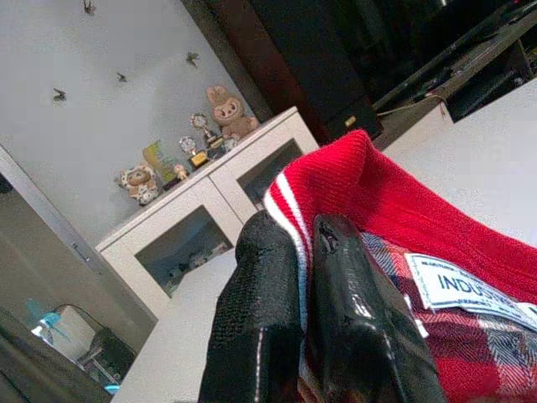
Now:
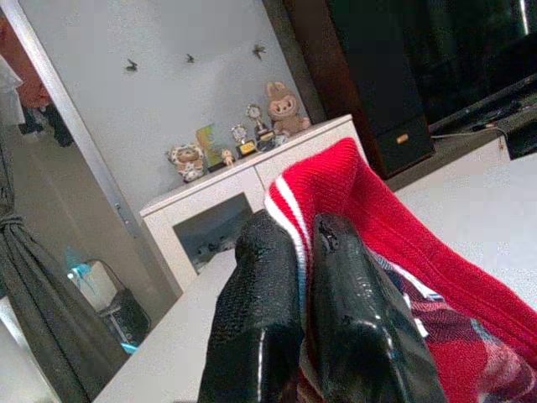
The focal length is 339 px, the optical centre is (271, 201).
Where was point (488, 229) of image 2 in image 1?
[446, 195]
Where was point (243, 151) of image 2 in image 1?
[196, 162]
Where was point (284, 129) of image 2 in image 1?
[233, 133]
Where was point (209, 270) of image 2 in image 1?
[183, 291]
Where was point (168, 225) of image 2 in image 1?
[130, 254]
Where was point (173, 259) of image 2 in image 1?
[142, 288]
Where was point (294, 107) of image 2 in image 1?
[238, 109]
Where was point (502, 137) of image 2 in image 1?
[442, 103]
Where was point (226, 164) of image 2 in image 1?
[180, 179]
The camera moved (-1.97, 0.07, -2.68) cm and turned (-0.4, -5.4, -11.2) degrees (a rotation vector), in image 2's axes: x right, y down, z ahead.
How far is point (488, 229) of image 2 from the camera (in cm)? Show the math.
In image 1: (446, 195)
Lens distortion: small
Without the rotation = (446, 195) rotated by (0.4, 5.4, 11.2) degrees = (486, 231)
Shift in x = 486 - 488 = -2 px, too small to triangulate
Depth by eye ≈ 50.9 cm
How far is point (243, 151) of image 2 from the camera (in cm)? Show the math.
In image 1: (196, 162)
Lens distortion: small
Without the rotation = (196, 162) rotated by (0.4, 5.4, 11.2) degrees = (238, 150)
Shift in x = 238 - 243 = -5 px, too small to triangulate
Depth by eye ≈ 137.1 cm
